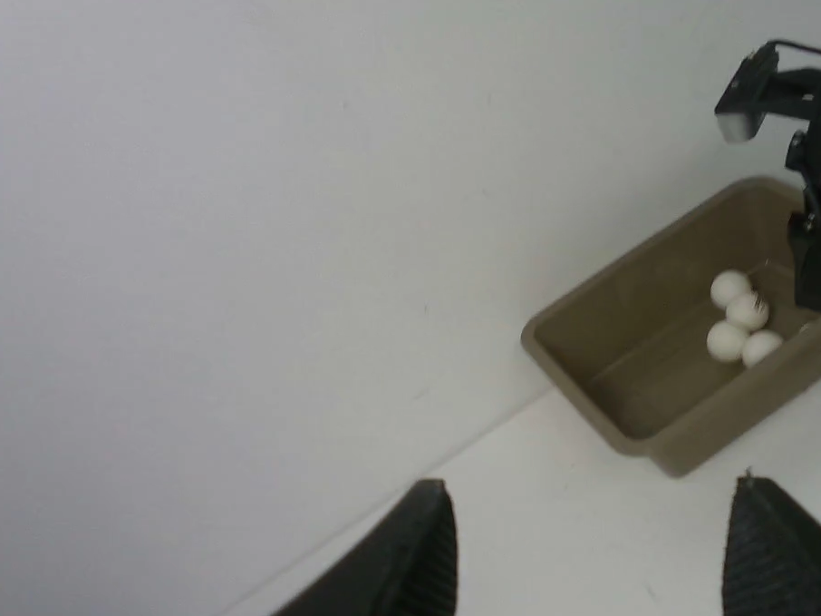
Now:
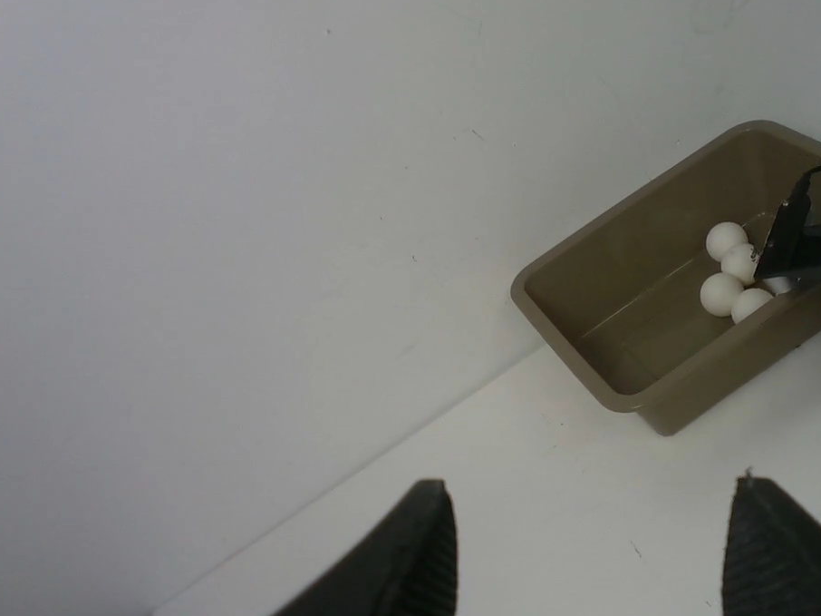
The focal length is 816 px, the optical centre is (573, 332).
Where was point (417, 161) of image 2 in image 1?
[432, 213]
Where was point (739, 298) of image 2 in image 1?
[745, 343]
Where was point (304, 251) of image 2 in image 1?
[322, 300]
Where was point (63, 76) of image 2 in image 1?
[97, 137]
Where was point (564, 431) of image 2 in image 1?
[574, 475]
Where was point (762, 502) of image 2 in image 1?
on the gripper
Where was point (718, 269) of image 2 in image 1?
[723, 317]
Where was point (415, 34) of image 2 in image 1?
[431, 93]
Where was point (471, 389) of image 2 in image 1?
[482, 433]
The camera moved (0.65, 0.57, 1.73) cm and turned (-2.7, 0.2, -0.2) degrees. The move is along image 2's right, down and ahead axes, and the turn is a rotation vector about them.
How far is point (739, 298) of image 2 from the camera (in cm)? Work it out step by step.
Match in image 1: (745, 343)
Lens distortion: small
With the camera's turn undone = (745, 343) rotated by (2.7, -0.2, 0.2) degrees = (742, 305)
Parallax in y = 305 − 298 = 7 px, too small to triangulate
Estimated depth ≈ 71.6 cm
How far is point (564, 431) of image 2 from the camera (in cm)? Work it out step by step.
Match in image 1: (574, 475)
Lens distortion: small
With the camera's turn undone = (574, 475) rotated by (2.7, -0.2, 0.2) degrees = (571, 436)
Parallax in x = 571 − 564 = 7 px, too small to triangulate
Estimated depth ≈ 73.3 cm
